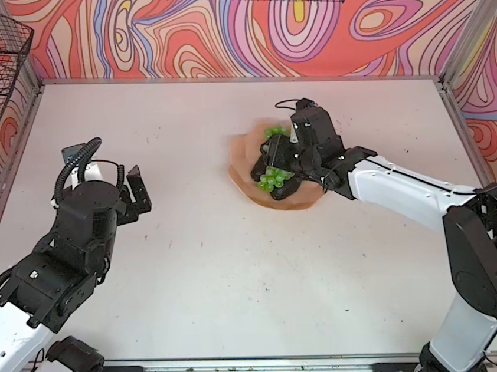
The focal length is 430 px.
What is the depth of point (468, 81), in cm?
119.7
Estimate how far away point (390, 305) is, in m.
0.851
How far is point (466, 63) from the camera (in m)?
1.211
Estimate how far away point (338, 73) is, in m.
1.278
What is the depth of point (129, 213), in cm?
66.2
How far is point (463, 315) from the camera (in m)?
0.570
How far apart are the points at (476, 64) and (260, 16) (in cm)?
59.7
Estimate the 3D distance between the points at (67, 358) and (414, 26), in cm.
109.0
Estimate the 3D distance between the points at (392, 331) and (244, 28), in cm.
77.4
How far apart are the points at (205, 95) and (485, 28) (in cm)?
75.9
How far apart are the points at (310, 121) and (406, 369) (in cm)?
47.8
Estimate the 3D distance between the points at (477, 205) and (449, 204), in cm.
3.7
